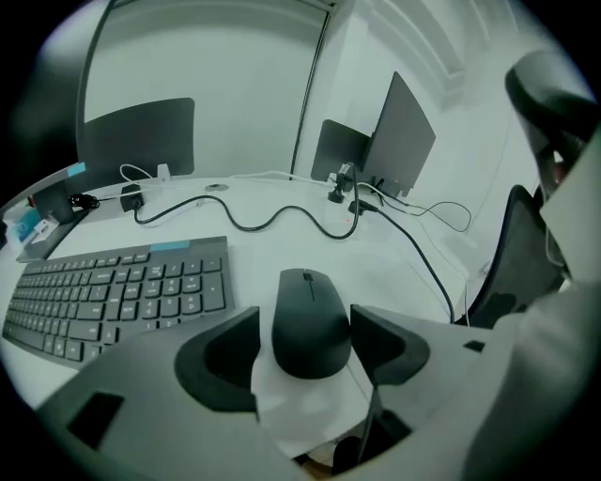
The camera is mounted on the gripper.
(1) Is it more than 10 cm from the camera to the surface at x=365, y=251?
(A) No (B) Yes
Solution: B
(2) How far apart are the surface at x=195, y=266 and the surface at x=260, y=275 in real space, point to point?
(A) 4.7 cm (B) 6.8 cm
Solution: B
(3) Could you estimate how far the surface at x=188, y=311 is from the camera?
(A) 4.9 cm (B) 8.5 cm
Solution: B
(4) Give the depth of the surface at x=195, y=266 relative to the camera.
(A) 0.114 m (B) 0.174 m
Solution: A
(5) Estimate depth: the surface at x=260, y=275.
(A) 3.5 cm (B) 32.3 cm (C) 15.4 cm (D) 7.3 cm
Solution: C
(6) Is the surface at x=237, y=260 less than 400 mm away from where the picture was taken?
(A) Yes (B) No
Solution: A
